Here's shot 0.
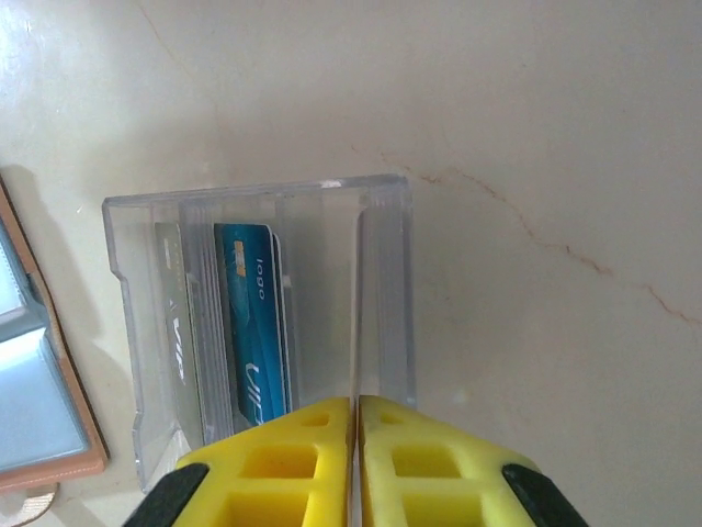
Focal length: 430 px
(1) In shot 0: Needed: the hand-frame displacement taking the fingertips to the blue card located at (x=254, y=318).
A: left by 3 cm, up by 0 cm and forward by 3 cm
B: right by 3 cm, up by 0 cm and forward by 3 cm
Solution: A
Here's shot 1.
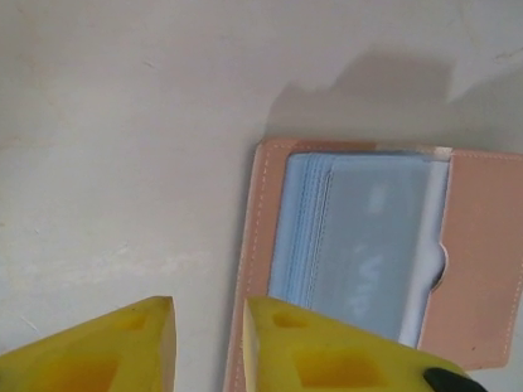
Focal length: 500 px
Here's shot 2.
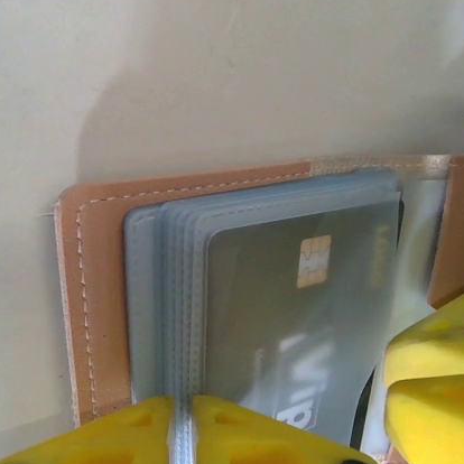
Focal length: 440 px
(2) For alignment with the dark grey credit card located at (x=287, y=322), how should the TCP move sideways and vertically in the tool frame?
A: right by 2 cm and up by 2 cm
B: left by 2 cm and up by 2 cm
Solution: A
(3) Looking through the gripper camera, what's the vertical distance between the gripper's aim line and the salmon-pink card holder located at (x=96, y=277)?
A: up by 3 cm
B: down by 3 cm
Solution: A
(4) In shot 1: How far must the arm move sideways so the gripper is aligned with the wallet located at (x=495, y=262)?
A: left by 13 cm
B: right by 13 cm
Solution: B
